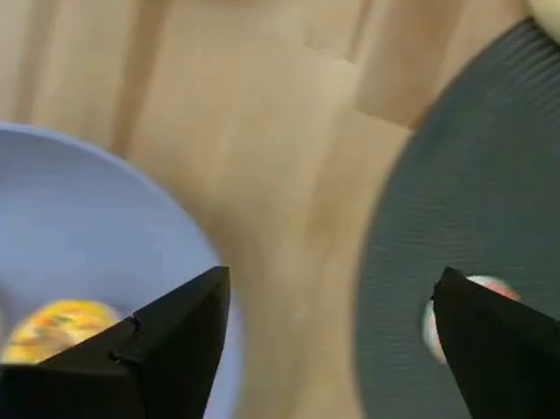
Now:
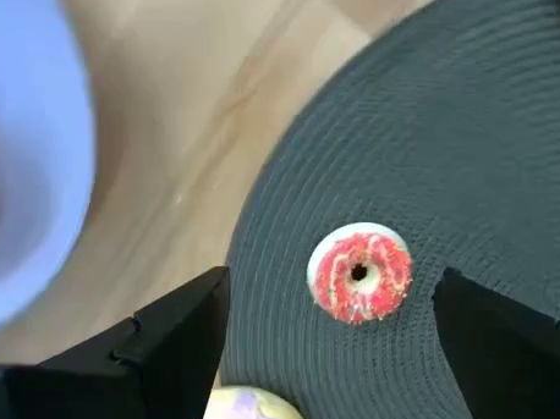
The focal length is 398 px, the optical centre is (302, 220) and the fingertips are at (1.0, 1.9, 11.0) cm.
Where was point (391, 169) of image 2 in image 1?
[467, 225]
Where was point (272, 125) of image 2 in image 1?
[352, 230]
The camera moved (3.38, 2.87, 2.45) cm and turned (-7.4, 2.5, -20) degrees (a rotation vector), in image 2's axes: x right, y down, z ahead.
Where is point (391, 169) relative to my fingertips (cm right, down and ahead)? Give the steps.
Match in image 1: (467, 225)
Lens distortion: small
Without the rotation = (467, 225) rotated by (7.4, -2.5, 20) degrees = (444, 227)
Parallax in y = 227 − 169 = 58 px
Pixels from centre = 227 − 220 = 7 px
Depth = (focal length × move down − pixels from centre × move ahead) ÷ parallax = (398 × 2.87 − 7 × 2.45) ÷ 58 = (1142.26 − 17.15) ÷ 58 = 1125.11 ÷ 58 = 19.4 cm
Right of the camera = (x − centre x) × depth ÷ focal length = (391 − 302) × 19.4 ÷ 398 = 4.3 cm
Down from the camera = (y − centre y) × depth ÷ focal length = (169 − 220) × 19.4 ÷ 398 = -2.5 cm
Offset = (right, down, depth) − fingertips = (4.3, -2.5, 19.4) − (1.0, 1.9, 11.0) = (3.3, -4.4, 8.4) cm
Between the fingers? no
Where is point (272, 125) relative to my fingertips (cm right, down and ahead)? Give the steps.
Match in image 1: (352, 230)
Lens distortion: small
Without the rotation = (352, 230) rotated by (7.4, -2.5, 20) degrees = (337, 193)
Parallax in y = 193 − 125 = 68 px
Pixels from centre = 193 − 220 = -27 px
Depth = (focal length × move down − pixels from centre × move ahead) ÷ parallax = (398 × 2.87 − (-27) × 2.45) ÷ 68 = (1142.26 − (-66.15)) ÷ 68 = 1208.41 ÷ 68 = 17.8 cm
Right of the camera = (x − centre x) × depth ÷ focal length = (272 − 302) × 17.8 ÷ 398 = -1.3 cm
Down from the camera = (y − centre y) × depth ÷ focal length = (125 − 220) × 17.8 ÷ 398 = -4.2 cm
Offset = (right, down, depth) − fingertips = (-1.3, -4.2, 17.8) − (1.0, 1.9, 11.0) = (-2.3, -6.1, 6.8) cm
Between the fingers? no
